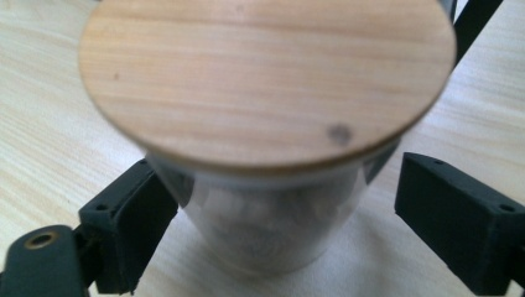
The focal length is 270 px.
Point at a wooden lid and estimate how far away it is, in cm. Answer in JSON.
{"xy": [259, 87], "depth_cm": 4.2}
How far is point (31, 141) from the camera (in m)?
0.144
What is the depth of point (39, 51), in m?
0.190
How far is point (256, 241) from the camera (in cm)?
7.3
